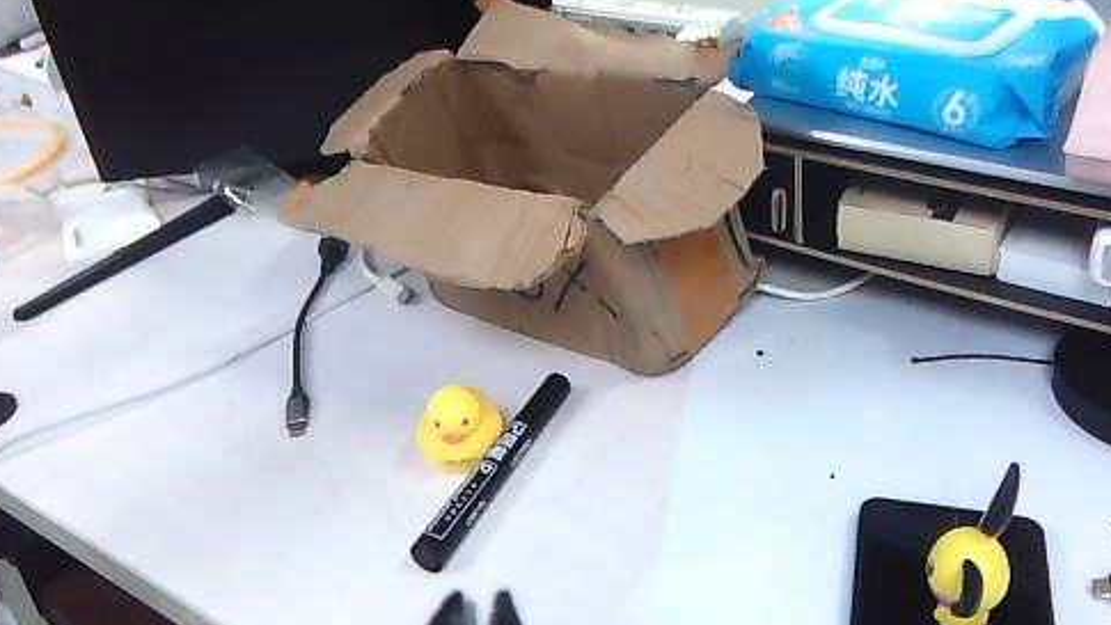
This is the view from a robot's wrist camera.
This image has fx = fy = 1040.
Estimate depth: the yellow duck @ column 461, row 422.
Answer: 54.3cm
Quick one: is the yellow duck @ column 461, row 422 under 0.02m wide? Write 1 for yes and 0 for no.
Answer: 0
